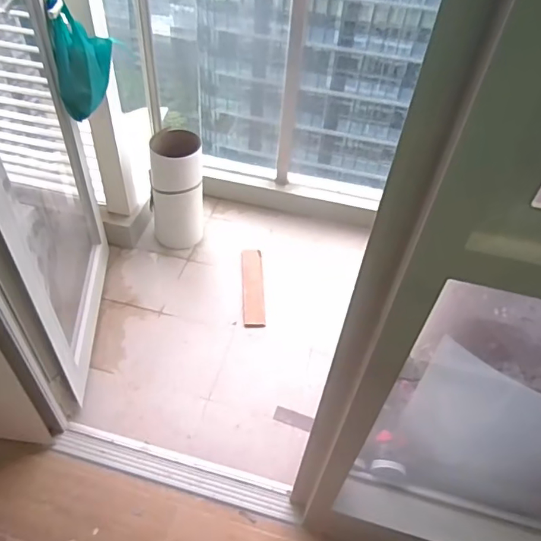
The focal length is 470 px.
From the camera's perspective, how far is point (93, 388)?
1.568 metres

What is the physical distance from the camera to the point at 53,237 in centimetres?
131.6

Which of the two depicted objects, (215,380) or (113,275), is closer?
(215,380)

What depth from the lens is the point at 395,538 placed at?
4.125ft

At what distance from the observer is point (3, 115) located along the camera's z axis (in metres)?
1.648

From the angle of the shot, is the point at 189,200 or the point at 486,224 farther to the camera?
the point at 189,200

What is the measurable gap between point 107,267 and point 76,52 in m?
0.868

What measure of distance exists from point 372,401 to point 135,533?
836mm

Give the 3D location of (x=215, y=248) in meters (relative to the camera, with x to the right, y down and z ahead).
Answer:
(-0.235, -0.094, 2.007)

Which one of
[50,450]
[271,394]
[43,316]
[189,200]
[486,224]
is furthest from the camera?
[189,200]

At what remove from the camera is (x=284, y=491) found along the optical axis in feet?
4.533

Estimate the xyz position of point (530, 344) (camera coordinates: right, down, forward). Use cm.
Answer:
(39.3, 11.3, 73.5)

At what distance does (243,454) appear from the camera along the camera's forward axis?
1.482 m

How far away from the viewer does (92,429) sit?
57.65 inches

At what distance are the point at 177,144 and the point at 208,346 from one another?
2.502 feet

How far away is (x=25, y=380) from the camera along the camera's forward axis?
3.738ft

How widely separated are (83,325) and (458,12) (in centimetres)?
146.0

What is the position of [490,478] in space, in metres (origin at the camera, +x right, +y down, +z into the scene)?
(0.572, 0.541, 1.262)

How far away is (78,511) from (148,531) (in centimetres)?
19.9

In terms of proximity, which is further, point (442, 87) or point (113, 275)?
point (113, 275)

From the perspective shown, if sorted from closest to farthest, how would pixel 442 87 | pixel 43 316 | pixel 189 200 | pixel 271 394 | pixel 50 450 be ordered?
pixel 442 87, pixel 43 316, pixel 50 450, pixel 271 394, pixel 189 200

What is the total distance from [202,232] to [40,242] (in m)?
0.858

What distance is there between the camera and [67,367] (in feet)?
4.502
